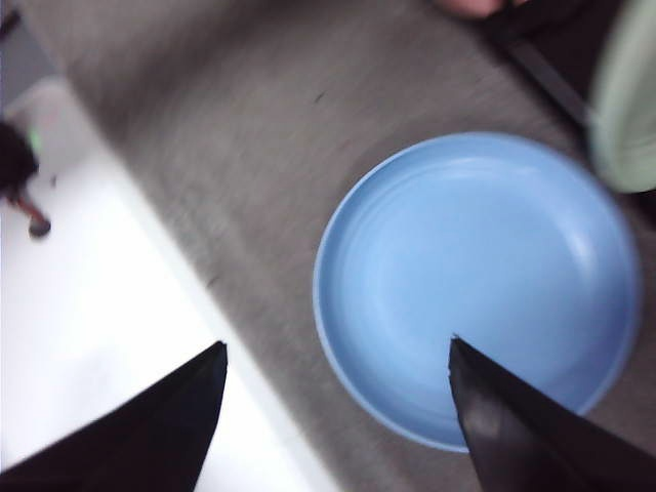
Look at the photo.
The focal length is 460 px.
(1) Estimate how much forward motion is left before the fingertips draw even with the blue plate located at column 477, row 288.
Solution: About 17.8 centimeters
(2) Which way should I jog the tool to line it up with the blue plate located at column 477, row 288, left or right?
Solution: Right
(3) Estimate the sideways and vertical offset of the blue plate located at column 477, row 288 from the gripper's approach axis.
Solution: Right by 9.5 centimeters; down by 6.9 centimeters
